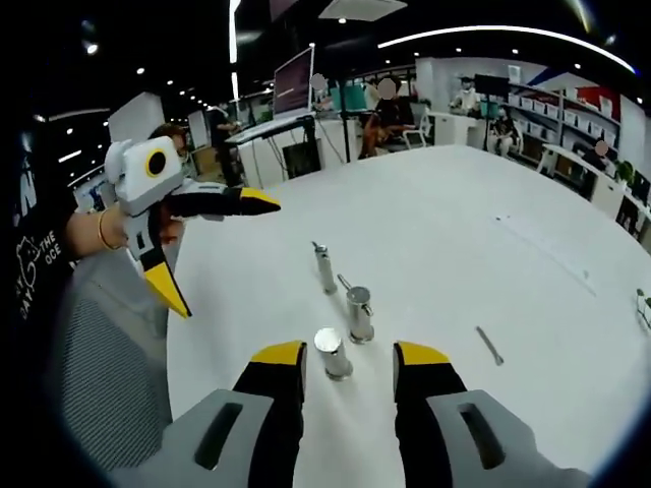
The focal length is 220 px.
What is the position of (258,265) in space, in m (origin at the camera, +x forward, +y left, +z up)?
(0.310, 0.121, -0.027)

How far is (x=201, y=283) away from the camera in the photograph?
0.291 meters

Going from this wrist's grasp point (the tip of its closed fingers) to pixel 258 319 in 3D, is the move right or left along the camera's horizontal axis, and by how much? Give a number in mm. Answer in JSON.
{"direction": "left", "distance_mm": 99}

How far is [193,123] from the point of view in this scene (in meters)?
3.508

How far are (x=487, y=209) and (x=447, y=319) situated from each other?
293mm

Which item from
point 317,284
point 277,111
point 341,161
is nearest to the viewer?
point 317,284

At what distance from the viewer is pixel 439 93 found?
379.0cm

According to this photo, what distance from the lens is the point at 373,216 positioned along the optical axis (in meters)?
0.383

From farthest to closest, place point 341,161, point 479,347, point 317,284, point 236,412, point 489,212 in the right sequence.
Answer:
point 341,161 → point 489,212 → point 317,284 → point 479,347 → point 236,412

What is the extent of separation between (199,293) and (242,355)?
0.143 meters

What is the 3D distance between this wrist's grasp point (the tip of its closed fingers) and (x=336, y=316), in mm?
103

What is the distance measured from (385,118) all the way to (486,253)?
7.522 ft

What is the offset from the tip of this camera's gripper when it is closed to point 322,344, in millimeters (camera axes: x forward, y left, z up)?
(10, 15, -3)

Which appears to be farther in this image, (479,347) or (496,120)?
(496,120)

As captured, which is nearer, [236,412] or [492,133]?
[236,412]

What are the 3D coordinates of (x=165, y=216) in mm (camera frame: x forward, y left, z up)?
(185, 199, 37)

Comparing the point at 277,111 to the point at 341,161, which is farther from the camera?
the point at 341,161

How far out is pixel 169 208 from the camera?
185mm

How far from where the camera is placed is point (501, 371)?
0.139 m

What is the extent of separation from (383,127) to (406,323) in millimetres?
2382

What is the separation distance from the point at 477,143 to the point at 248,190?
411.2cm

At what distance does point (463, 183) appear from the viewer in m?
0.471

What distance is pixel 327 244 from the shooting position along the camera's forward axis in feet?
1.093

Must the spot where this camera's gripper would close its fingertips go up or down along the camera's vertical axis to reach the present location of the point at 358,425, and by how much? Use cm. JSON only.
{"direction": "down", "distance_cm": 8.5}

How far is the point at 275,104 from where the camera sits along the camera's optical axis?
2.453 ft

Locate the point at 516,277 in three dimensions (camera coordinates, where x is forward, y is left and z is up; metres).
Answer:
(0.224, -0.246, -0.040)

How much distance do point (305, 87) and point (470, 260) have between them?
0.660 metres
